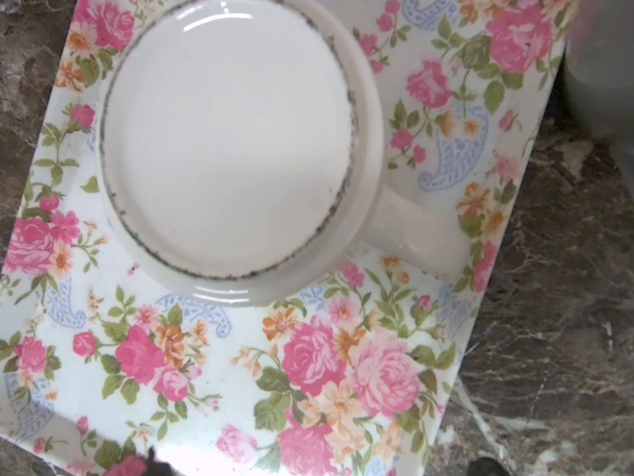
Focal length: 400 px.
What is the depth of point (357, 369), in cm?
17.8
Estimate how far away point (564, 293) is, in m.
0.17
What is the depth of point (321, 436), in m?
0.18
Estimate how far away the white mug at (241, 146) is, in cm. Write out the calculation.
Real size ≈ 7.7 cm
Edge pixels: (166, 10), (317, 281)
Size in pixels = √((317 - 166)² + (281 - 10)²) = 310 px
Distance from the camera = focal length · real size / size in pixels = 400 · 7.7 / 310 = 9.9 cm
